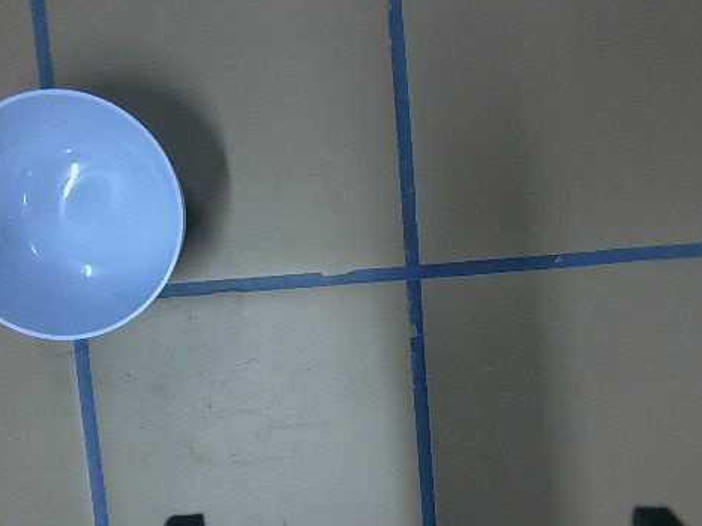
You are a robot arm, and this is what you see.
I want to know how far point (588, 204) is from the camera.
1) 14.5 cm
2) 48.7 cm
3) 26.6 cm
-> 2
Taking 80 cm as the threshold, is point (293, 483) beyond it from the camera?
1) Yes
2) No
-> 2
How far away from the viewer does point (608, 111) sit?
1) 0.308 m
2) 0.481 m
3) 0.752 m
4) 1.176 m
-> 2
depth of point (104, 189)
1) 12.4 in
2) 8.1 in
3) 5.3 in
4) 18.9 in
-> 4
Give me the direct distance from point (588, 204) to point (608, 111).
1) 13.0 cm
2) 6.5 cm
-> 2
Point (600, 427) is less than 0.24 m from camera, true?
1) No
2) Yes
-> 1
